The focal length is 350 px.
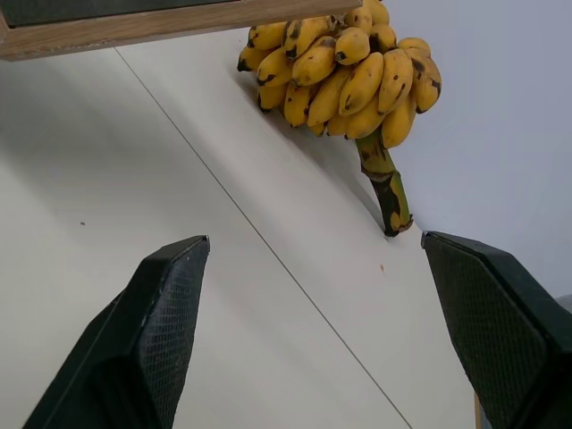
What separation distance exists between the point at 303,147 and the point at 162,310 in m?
0.440

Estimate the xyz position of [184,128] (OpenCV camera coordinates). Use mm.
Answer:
(-92, -81, 325)

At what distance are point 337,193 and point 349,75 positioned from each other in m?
0.157

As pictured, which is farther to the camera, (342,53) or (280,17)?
(342,53)

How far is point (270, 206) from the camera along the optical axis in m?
0.355

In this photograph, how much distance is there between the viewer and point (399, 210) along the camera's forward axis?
0.508 metres

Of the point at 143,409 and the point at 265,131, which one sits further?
the point at 265,131

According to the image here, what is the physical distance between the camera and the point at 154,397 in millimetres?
63

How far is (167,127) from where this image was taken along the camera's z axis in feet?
1.016

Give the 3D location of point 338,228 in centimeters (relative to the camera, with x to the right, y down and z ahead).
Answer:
(6.8, 1.6, 43.8)

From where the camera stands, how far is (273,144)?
0.434 meters

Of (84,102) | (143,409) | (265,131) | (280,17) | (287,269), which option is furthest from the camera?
(265,131)

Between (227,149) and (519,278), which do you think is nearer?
(519,278)

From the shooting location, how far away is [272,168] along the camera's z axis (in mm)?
401

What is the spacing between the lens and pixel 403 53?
40.3cm

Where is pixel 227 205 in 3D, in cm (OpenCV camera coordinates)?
(-4.9, -0.9, 31.1)

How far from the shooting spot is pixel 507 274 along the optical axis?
6.9cm

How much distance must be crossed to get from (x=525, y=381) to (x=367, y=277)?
0.371 m

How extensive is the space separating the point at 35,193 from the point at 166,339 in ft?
0.567

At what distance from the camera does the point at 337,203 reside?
47.3 centimetres

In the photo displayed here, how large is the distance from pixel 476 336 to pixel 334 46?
391 mm

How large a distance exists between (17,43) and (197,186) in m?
0.167

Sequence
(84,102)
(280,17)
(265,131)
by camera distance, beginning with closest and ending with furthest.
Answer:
(280,17) < (84,102) < (265,131)
